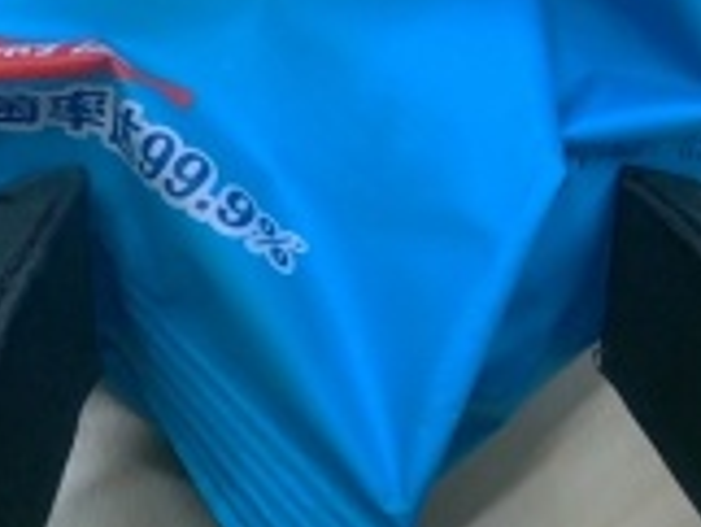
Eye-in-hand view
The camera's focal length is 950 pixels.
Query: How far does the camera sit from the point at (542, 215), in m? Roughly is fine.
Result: 0.08
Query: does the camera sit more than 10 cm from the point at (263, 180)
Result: No
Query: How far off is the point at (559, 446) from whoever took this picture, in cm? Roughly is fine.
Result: 13
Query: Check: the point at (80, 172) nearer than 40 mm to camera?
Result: No
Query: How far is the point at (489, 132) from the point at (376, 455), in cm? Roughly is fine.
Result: 3
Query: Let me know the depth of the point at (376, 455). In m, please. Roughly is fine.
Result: 0.08
